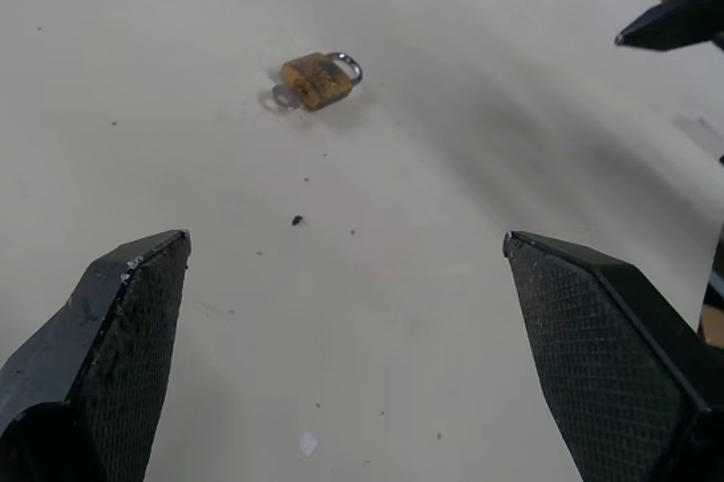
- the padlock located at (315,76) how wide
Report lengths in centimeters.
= 2.2
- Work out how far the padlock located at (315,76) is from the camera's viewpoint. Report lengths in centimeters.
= 19.7
